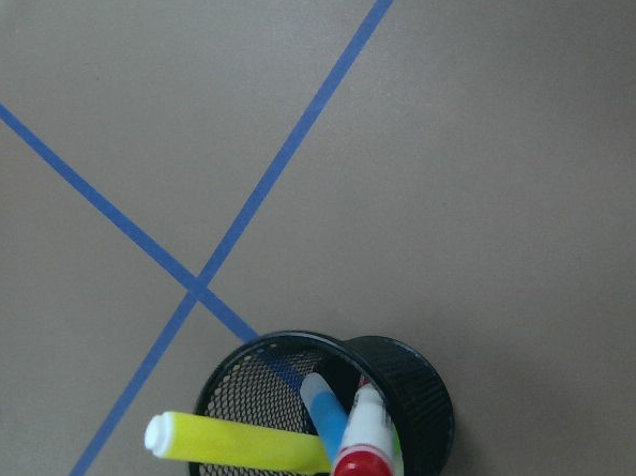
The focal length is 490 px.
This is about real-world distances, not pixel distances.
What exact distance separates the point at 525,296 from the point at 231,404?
0.148m

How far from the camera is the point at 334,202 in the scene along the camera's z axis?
291 millimetres

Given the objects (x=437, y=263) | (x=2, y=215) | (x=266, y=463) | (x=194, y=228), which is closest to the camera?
(x=266, y=463)

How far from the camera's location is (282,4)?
33.2cm

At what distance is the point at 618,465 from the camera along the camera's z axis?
0.701 ft

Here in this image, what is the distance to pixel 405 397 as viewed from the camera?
20.4 centimetres

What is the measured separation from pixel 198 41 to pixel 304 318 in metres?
0.217

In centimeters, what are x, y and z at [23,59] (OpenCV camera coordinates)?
(-26.1, -15.8, 43.9)

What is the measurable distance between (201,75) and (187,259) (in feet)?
0.431

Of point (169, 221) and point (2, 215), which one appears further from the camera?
point (2, 215)

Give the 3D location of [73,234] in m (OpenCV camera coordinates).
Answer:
(-0.184, -0.002, 0.376)

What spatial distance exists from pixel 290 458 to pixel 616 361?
15.1cm

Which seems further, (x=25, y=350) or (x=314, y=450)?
(x=25, y=350)

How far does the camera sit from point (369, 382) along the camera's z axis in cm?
17.6

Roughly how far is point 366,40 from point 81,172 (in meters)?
0.238

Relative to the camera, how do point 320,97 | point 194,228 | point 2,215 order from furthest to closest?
1. point 2,215
2. point 194,228
3. point 320,97

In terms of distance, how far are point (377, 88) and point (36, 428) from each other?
33.4cm

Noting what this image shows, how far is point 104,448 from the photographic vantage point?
0.330 meters

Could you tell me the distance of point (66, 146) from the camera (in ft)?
1.297

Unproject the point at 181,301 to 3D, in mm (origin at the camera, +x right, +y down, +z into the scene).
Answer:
(-89, 41, 325)

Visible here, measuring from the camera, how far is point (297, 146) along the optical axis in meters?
0.308

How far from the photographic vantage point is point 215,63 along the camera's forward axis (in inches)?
13.66

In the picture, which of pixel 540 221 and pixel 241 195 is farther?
pixel 241 195
